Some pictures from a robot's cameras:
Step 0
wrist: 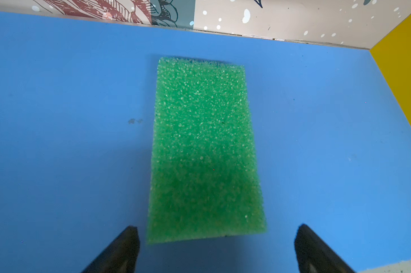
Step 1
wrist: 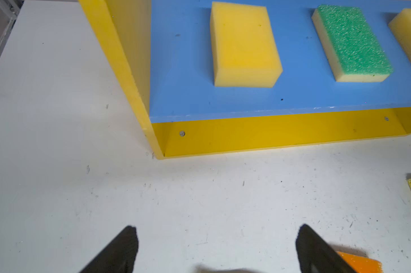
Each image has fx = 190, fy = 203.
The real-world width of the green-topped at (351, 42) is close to 3 inches.
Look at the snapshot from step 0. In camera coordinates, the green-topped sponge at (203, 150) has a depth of 5 inches.
